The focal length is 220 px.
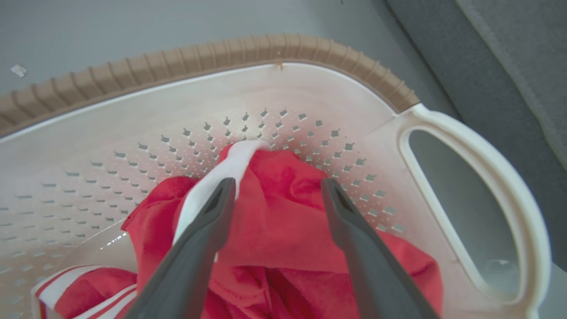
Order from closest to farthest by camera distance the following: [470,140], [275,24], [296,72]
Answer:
[470,140] → [296,72] → [275,24]

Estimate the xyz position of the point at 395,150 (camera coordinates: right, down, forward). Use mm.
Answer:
(53, -1, 103)

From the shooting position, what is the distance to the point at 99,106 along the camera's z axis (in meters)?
0.091

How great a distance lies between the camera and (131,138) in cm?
11.7

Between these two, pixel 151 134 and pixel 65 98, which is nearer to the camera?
pixel 65 98

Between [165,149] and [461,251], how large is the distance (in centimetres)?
16.8

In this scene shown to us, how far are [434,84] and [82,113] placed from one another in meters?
0.312

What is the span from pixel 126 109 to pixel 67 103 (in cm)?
2.2

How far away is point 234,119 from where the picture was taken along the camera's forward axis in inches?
5.23

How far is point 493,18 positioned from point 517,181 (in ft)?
0.596

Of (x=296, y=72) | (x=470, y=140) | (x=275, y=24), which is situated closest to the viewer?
(x=470, y=140)

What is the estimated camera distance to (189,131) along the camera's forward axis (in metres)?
0.129

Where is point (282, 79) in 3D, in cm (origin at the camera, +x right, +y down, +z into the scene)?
(-0.1, -3.7, 11.1)

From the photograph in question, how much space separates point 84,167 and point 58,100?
5.2 cm

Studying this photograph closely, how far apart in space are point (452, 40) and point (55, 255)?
388 millimetres

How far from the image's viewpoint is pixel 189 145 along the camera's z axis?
13.9cm

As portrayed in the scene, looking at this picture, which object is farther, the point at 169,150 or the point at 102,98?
the point at 169,150

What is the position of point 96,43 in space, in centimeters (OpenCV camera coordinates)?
(-20.4, -11.8, 22.3)

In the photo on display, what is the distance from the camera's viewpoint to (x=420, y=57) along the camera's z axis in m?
0.247

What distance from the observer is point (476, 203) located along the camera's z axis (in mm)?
279

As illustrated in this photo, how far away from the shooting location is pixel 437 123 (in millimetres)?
80

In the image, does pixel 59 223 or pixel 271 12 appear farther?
pixel 271 12

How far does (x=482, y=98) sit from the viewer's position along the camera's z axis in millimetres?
198
